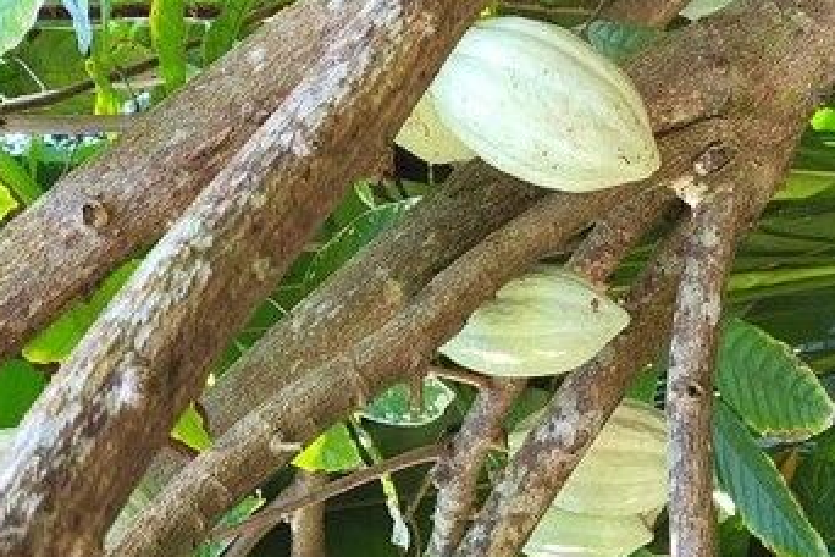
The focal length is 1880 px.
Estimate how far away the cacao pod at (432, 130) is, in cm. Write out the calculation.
Opposite edges: (420, 98), (468, 162)
True size ≈ 2.9 cm
Size in pixels = sqrt((468 - 420)^2 + (162 - 98)^2) = 80 px
Depth = focal length * true size / size in pixels = 1880 * 2.9 / 80 = 68.2 cm
